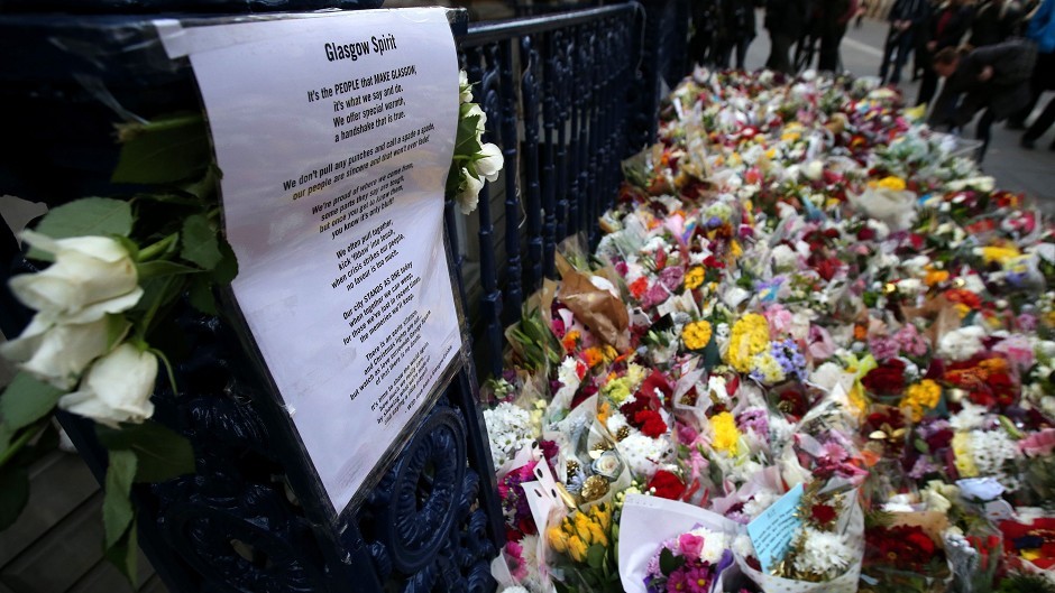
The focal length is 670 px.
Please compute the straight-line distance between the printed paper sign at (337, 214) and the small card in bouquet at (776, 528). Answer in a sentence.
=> That's roughly 61 cm.
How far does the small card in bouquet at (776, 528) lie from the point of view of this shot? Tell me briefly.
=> Close to 76 cm.
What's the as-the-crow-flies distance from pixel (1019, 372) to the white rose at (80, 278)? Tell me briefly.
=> Just about 117 cm.
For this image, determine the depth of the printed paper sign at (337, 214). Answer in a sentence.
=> It's roughly 46 cm from the lens.
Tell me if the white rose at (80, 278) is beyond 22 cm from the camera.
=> yep
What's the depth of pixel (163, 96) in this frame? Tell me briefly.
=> 36 cm, roughly.
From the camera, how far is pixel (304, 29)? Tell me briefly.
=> About 39 cm from the camera.
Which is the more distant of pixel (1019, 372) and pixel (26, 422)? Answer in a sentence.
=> Pixel (1019, 372) is more distant.
